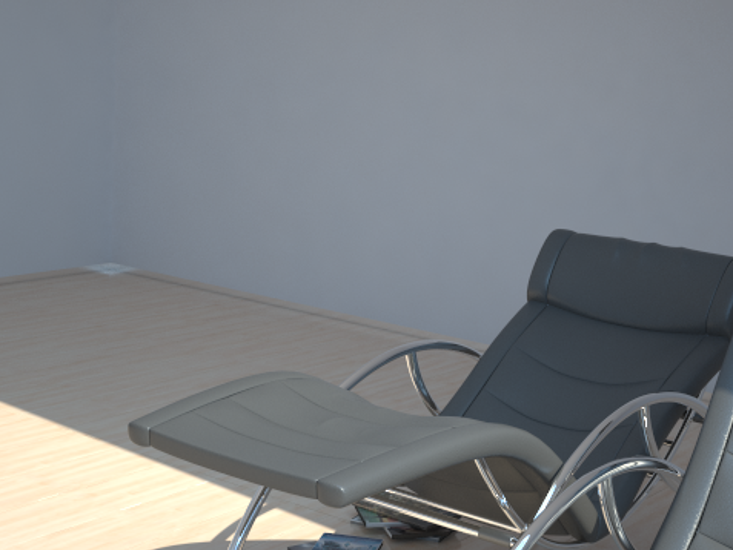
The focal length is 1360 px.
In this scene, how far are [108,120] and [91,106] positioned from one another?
16 centimetres

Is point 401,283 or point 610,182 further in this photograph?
point 401,283

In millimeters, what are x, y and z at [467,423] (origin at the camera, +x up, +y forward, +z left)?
(-338, 3106, -232)

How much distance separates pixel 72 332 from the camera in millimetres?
6814

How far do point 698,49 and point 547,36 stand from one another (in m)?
0.78

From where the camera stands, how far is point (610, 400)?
3.94m

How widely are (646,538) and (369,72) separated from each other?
11.2ft

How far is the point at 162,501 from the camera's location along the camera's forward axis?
4540 mm

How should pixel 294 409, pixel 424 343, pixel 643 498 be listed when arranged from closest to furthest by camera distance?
pixel 294 409
pixel 643 498
pixel 424 343

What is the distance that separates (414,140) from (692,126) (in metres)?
1.55

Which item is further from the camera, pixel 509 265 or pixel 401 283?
pixel 401 283

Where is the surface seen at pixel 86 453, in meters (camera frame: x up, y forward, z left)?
(-0.64, 4.99, 1.00)

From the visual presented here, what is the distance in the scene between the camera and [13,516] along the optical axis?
4356 millimetres

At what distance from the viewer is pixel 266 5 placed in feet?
24.5

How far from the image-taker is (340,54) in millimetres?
7194

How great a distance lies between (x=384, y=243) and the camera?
23.4 ft

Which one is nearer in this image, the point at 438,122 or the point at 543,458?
the point at 543,458

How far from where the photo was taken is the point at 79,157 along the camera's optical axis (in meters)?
8.17

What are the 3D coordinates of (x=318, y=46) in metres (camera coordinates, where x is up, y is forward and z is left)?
(1.22, 7.28, 0.25)

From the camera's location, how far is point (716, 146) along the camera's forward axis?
5923mm

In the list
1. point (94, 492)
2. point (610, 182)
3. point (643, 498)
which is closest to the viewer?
point (643, 498)

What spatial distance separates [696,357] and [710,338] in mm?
107

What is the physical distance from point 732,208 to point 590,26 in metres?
1.08
